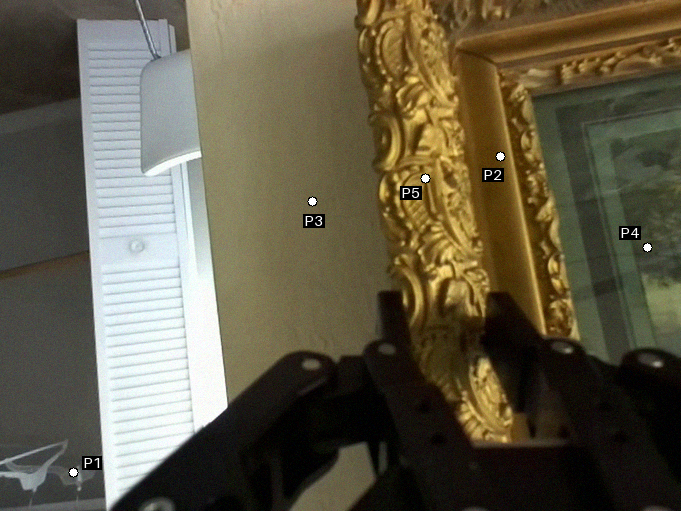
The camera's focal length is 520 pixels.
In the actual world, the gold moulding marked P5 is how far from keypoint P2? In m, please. 0.041
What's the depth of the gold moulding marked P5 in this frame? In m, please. 0.166
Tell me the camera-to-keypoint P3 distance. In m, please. 0.241
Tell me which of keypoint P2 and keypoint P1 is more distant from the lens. keypoint P1
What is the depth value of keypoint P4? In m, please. 0.195
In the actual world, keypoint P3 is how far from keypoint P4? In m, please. 0.139
